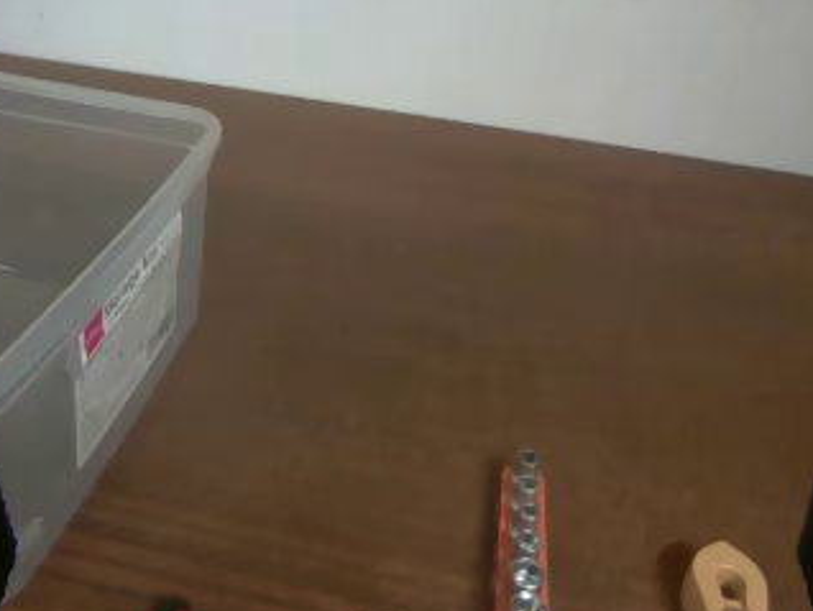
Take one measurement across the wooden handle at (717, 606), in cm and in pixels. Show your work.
Actual span ≈ 2.7 cm
Opposite edges: (684, 609), (769, 602)
Span in the image = √((769 − 684)² + (609 − 602)²) = 85 px
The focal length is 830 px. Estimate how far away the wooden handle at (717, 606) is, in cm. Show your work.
Depth = focal length × actual span ÷ span in the image = 830 × 2.7 ÷ 85 = 26.4 cm
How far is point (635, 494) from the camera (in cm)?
32.7
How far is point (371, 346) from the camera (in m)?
0.390
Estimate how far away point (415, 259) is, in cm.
45.8
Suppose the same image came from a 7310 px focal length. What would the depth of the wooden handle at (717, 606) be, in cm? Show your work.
Depth = focal length × actual span ÷ span in the image = 7310 × 2.7 ÷ 85 = 232.2 cm
